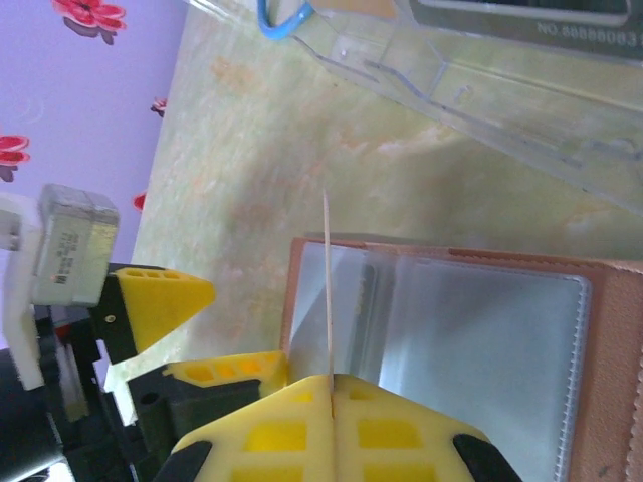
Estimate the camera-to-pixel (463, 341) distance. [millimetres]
120 mm
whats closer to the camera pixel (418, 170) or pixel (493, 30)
Pixel (493, 30)
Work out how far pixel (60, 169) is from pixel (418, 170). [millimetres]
640 mm
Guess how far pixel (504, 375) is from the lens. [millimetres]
107 mm
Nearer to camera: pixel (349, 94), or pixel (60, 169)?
Pixel (349, 94)
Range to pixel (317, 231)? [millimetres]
212 mm
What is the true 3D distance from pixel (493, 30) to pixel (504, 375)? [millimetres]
98 mm
